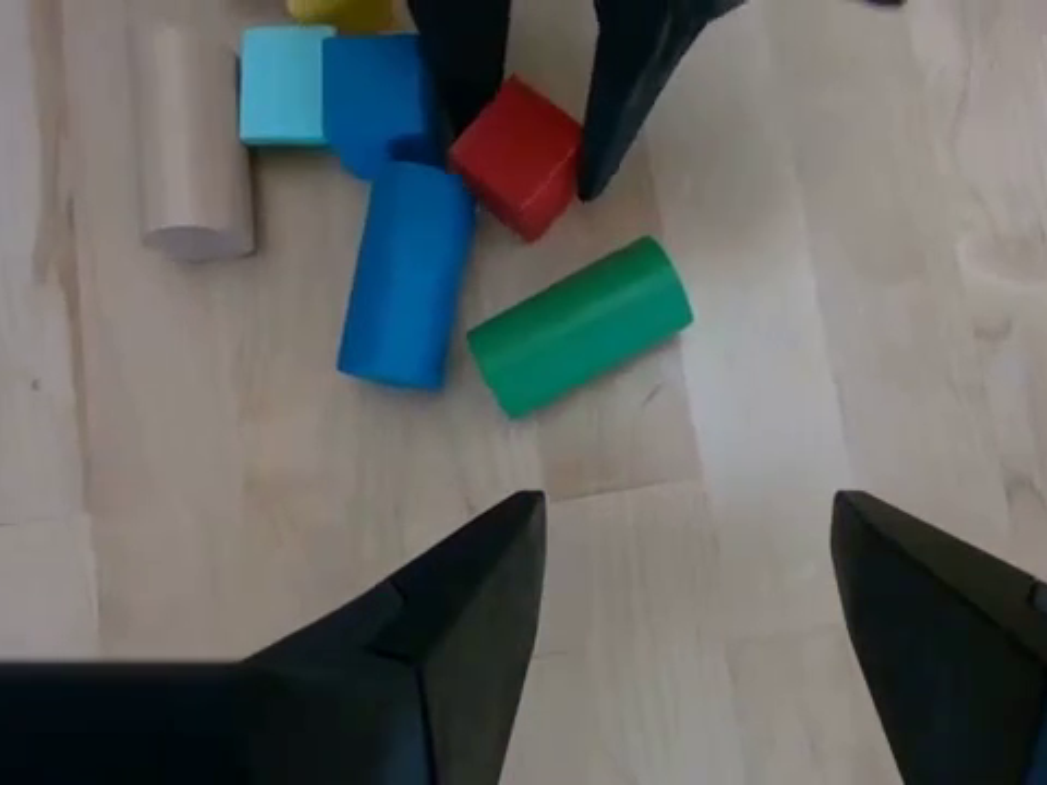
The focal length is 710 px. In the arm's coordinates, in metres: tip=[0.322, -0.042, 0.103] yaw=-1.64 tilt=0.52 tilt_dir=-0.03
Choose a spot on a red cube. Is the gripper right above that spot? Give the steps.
Red cube: at (515, 151)
Where the gripper would land: (668, 512)
Offset right in the image: about -0.044 m
Offset up in the image: about 0.102 m
Image right, in the arm's axes = (cos(yaw), sin(yaw)) = (cos(-1.64), sin(-1.64)) = (-0.069, -0.998)
Image up, in the arm's axes = (-sin(yaw), cos(yaw)) = (0.998, -0.069)
Move = offset right * image right + offset up * image up = -0.044 * (-0.069, -0.998) + 0.102 * (0.998, -0.069) = (0.105, 0.037) m
Goal = tip + move = (0.322, -0.042) + (0.105, 0.037) = (0.427, -0.005) m
Length of the move = sqrt(0.105^2 + 0.037^2) = 0.111 m
Lined up (within 0.02 m)? 0.111 >= 0.02, so no
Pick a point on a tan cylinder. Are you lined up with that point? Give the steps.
Tan cylinder: at (195, 171)
Where the gripper would land: (668, 512)
Offset right in the image: about -0.137 m
Offset up in the image: about 0.096 m
Image right, in the arm's axes = (cos(yaw), sin(yaw)) = (cos(-1.64), sin(-1.64)) = (-0.069, -0.998)
Image up, in the arm's axes = (-sin(yaw), cos(yaw)) = (0.998, -0.069)
Move = offset right * image right + offset up * image up = -0.137 * (-0.069, -0.998) + 0.096 * (0.998, -0.069) = (0.105, 0.130) m
Goal = tip + move = (0.322, -0.042) + (0.105, 0.130) = (0.427, 0.088) m
Length of the move = sqrt(0.105^2 + 0.130^2) = 0.167 m
Lined up (within 0.02 m)? 0.167 >= 0.02, so no
